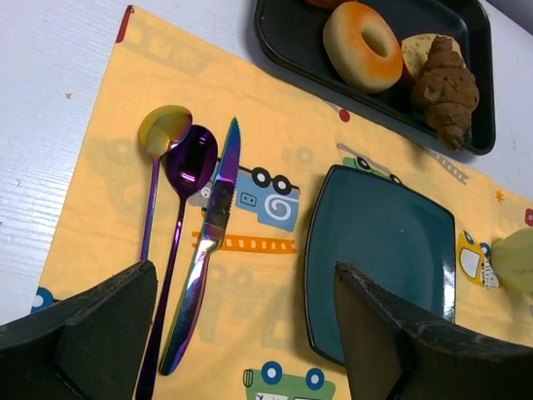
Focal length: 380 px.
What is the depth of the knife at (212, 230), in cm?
30.9
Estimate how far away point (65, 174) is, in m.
0.269
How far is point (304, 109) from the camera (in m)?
0.378
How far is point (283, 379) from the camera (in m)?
0.313
